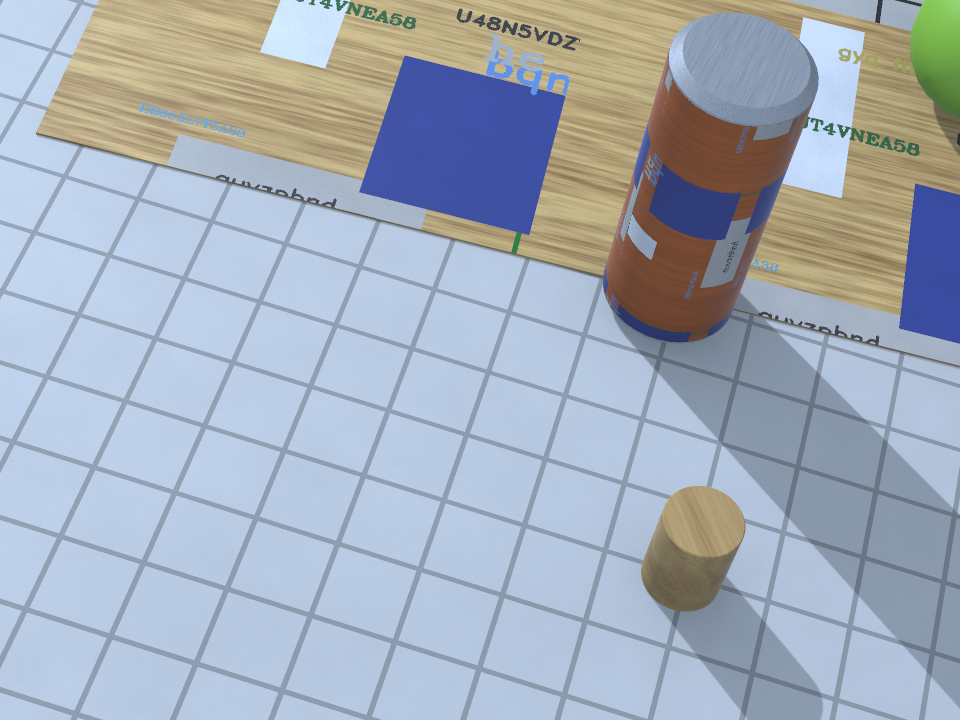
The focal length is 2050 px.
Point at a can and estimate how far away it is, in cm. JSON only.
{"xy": [707, 174], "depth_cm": 71.8}
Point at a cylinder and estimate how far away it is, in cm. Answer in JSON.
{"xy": [692, 548], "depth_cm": 70.3}
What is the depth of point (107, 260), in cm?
78.9
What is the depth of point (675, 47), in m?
0.710
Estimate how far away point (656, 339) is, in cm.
79.5
